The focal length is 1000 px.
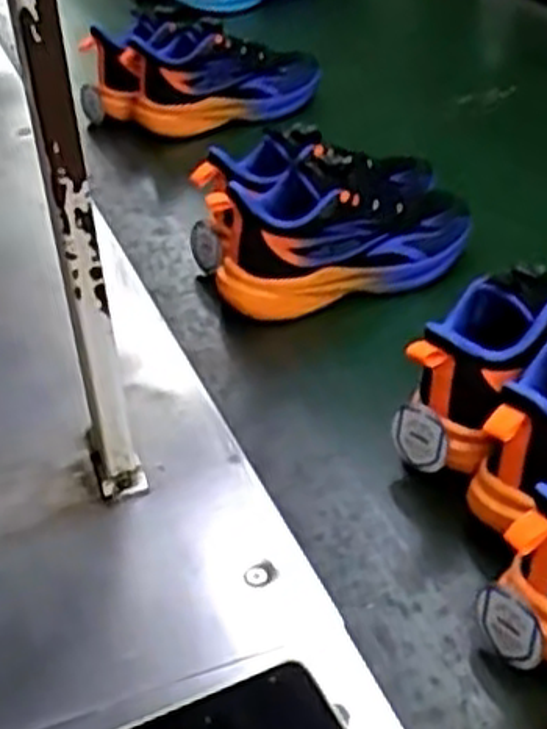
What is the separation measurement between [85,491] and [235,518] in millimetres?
107

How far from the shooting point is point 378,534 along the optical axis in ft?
2.117

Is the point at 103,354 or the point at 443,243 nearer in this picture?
the point at 103,354

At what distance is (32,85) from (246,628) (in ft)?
1.036

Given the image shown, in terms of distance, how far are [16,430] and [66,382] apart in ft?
0.184

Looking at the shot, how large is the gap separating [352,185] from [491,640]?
0.438m

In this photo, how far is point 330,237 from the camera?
84.9 centimetres

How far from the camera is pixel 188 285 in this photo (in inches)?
36.52

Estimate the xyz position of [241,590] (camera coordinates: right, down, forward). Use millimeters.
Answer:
(-19, 135, 592)

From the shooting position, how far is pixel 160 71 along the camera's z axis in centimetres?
117.0

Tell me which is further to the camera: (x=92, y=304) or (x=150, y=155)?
(x=150, y=155)

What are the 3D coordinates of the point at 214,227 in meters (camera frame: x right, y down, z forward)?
(-0.053, -0.122, 0.905)

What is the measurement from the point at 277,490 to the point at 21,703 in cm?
23.3

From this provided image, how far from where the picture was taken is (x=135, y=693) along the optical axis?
52.9 centimetres

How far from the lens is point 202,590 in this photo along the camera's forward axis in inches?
23.37

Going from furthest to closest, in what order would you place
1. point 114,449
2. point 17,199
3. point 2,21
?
point 2,21
point 17,199
point 114,449

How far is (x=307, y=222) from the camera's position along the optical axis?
0.837 m

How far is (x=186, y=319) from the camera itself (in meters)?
0.867

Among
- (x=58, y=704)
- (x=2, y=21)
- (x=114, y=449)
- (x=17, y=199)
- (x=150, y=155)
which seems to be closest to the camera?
(x=58, y=704)

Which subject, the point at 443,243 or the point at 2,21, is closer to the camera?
the point at 443,243

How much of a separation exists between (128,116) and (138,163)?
5.7cm

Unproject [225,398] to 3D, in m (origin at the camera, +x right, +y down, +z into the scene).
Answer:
(-0.037, 0.026, 0.776)

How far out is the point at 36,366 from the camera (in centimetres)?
78.4
